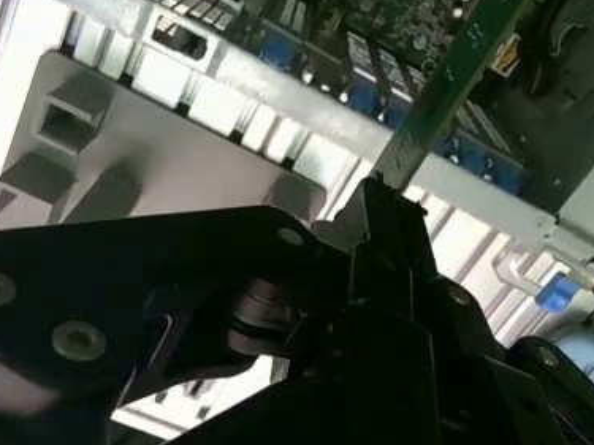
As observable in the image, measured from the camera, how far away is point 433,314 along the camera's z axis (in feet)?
0.400

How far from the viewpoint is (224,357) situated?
11.0cm

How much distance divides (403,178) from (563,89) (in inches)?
7.68

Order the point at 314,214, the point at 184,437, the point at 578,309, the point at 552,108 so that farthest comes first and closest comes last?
the point at 578,309, the point at 314,214, the point at 552,108, the point at 184,437

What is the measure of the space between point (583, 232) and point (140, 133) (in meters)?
0.290

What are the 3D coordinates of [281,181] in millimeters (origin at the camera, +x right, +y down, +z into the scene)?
(-10, -28, 444)

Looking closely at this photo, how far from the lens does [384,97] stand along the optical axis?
0.942 ft

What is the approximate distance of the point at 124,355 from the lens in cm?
7.7

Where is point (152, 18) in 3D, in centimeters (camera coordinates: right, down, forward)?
(-5.3, -7.5, 23.8)

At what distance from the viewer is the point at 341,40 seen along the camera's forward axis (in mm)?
329

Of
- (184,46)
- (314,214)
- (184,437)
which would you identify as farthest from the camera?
(314,214)

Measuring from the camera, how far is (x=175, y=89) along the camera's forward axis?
42.4cm

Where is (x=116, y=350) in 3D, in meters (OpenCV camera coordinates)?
(-0.022, 0.016, 0.077)

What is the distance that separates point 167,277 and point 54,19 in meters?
0.366

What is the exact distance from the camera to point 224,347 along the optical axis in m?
0.111

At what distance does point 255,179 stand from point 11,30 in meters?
0.179

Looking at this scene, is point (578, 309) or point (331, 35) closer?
point (331, 35)

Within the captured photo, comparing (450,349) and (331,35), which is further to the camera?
(331,35)

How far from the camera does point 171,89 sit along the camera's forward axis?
0.424 metres

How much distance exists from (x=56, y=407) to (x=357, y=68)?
251 millimetres

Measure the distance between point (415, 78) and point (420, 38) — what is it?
0.035 m

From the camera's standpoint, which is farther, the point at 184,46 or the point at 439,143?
the point at 439,143

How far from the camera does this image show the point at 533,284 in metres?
0.322
